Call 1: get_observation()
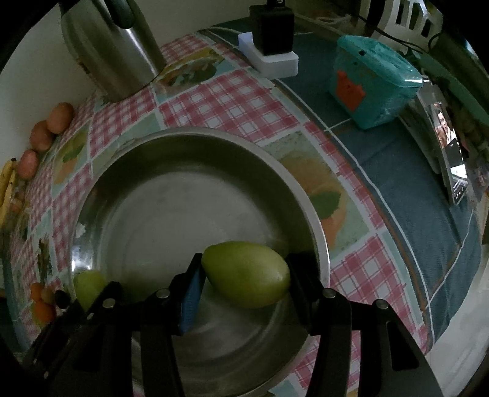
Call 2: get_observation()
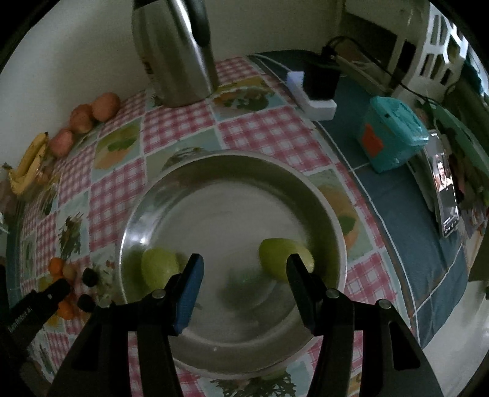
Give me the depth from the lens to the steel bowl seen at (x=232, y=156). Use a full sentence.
The distance between the lens and the steel bowl seen at (x=232, y=156) is 201 mm.
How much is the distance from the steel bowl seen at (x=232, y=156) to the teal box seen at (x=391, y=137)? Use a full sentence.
The distance of the steel bowl seen at (x=232, y=156) from the teal box seen at (x=391, y=137) is about 193 mm.
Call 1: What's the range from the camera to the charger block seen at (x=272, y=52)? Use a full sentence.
The distance from the camera to the charger block seen at (x=272, y=52) comes out to 165 mm.
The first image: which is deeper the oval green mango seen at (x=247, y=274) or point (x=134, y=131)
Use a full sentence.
Checking the oval green mango seen at (x=247, y=274) against point (x=134, y=131), the farther from the camera turns out to be point (x=134, y=131).
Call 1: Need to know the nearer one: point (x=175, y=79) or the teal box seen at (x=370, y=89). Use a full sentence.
Measured from the camera, the closer of point (x=175, y=79) and the teal box seen at (x=370, y=89) is the teal box seen at (x=370, y=89).
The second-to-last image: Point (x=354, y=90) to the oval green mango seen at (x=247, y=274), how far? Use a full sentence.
A straight line from point (x=354, y=90) to the oval green mango seen at (x=247, y=274) would be 191 mm long.
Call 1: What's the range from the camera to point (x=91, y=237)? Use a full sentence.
The estimated depth of point (x=91, y=237) from the camera is 148 mm.
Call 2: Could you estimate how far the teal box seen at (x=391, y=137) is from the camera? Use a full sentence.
The camera is separated from the teal box seen at (x=391, y=137) by 158 mm.
